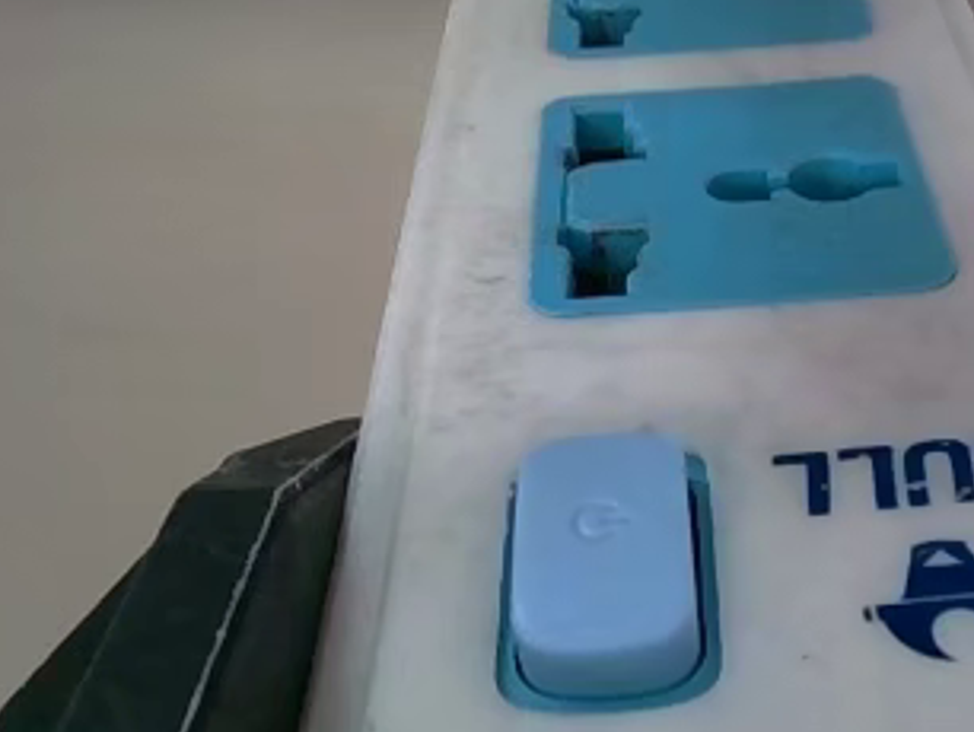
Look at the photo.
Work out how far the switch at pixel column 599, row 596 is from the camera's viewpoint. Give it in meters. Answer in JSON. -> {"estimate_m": 0.069}
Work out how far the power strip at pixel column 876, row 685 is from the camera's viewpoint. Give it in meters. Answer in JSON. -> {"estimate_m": 0.068}
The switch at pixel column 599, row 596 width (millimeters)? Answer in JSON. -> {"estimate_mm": 10}
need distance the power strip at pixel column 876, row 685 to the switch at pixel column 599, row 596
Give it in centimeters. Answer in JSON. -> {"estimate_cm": 1.6}
